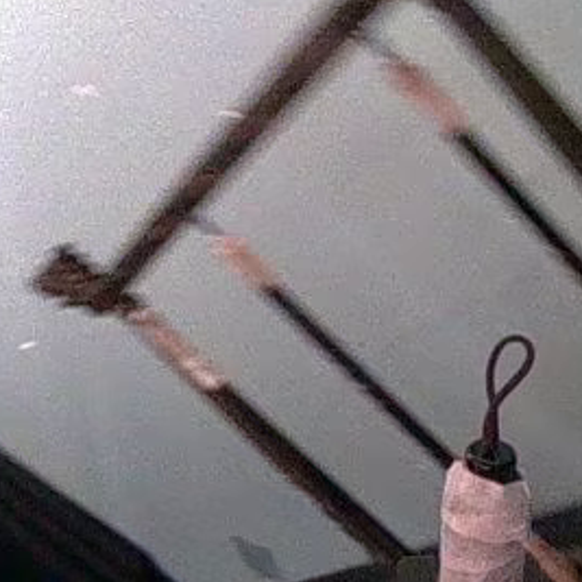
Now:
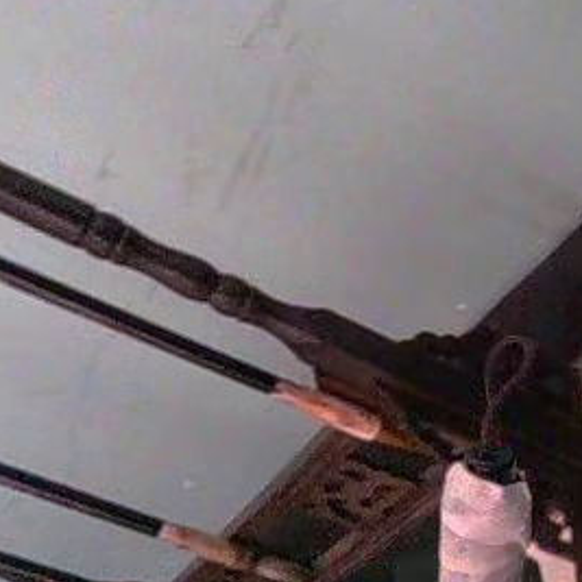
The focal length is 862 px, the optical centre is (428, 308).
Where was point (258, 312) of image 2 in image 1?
out of view
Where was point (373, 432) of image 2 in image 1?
out of view
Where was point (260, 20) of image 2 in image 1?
out of view
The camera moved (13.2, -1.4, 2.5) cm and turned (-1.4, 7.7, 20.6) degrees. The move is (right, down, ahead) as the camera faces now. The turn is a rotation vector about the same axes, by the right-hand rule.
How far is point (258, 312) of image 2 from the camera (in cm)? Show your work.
Match in image 1: out of view, so can't triangulate
Estimated depth ≈ 26.4 cm
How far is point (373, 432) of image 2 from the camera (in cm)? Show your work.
Match in image 1: out of view, so can't triangulate
Estimated depth ≈ 28.7 cm
